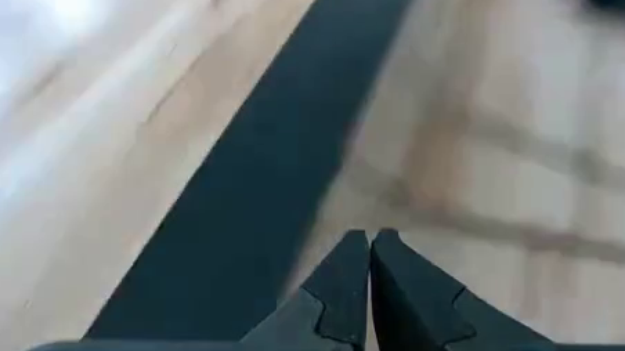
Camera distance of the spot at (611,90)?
350 millimetres
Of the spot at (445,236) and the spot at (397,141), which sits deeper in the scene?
The spot at (397,141)
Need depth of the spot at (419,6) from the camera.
380 millimetres
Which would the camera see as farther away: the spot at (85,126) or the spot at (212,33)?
The spot at (212,33)
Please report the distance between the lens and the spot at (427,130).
292 millimetres
